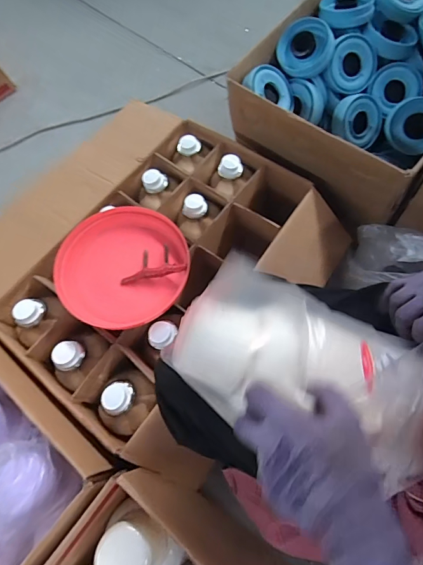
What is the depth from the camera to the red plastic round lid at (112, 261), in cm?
68.7
